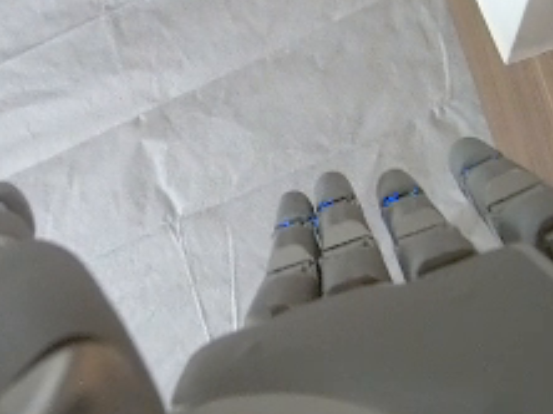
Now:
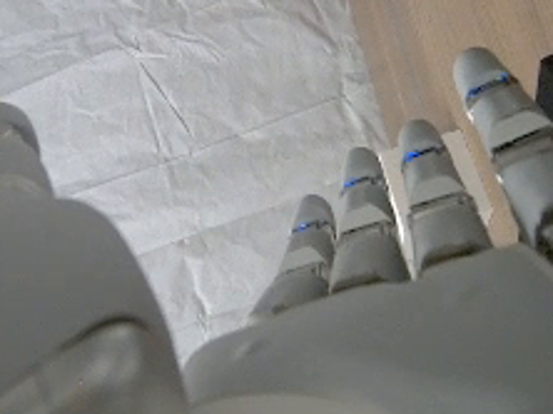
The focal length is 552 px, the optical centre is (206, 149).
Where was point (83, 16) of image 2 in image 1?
out of view
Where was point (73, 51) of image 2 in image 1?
out of view
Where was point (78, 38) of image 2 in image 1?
out of view
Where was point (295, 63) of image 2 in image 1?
out of view
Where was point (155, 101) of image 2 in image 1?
out of view
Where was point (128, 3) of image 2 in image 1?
out of view
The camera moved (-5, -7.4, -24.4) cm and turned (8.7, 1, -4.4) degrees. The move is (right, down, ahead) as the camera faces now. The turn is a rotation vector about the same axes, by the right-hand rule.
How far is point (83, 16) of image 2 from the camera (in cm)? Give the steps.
Same point in image 1: out of view, so can't triangulate
Estimated depth ≈ 97.2 cm
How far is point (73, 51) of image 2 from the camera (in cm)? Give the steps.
Same point in image 1: out of view, so can't triangulate
Estimated depth ≈ 95.8 cm
